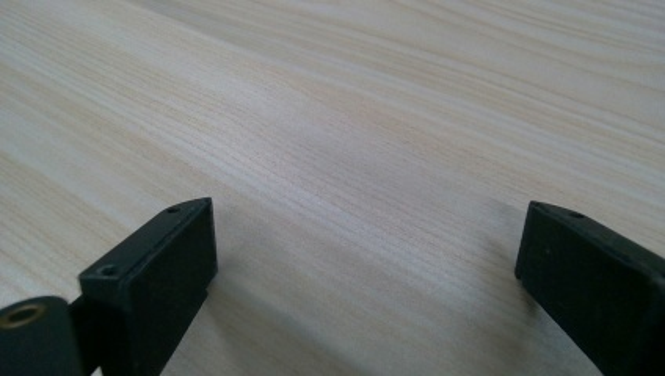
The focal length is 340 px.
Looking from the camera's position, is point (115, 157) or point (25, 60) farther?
point (25, 60)

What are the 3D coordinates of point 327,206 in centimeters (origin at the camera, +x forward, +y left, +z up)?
(10.9, 0.2, -0.6)

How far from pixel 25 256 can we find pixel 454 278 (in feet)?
0.421

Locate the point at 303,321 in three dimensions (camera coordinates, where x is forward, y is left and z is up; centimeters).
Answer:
(9.4, 0.8, -3.7)

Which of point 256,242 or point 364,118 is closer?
point 256,242

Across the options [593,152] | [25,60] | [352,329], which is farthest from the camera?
[25,60]

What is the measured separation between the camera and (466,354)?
3.52 inches

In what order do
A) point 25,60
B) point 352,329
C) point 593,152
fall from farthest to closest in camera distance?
1. point 25,60
2. point 593,152
3. point 352,329

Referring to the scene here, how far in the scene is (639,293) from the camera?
0.182 feet

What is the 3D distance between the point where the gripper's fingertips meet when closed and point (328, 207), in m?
0.010

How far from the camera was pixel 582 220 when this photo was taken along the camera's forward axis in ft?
0.237

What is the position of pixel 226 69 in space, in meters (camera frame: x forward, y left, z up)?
(0.137, 0.042, 0.048)

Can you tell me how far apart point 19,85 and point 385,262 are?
6.12 inches

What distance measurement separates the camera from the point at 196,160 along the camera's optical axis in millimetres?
117

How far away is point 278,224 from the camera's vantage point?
4.20 inches

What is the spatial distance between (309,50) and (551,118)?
0.316 feet

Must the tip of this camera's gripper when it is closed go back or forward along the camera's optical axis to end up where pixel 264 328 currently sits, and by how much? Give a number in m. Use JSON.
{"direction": "back", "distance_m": 0.019}

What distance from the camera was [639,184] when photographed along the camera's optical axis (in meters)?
0.111

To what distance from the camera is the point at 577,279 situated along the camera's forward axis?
0.067 metres

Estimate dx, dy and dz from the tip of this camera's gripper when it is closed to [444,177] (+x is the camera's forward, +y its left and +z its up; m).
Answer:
(0.001, -0.029, 0.010)

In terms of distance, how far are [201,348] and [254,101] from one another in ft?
0.280

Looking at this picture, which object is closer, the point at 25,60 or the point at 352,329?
the point at 352,329

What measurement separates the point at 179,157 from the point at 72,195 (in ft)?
0.117

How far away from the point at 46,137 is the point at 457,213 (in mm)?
146

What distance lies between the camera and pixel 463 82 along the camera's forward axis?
133 millimetres

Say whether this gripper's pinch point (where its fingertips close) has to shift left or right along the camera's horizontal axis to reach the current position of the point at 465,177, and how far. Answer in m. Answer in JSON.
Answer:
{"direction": "right", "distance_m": 0.036}

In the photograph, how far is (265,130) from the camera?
123mm
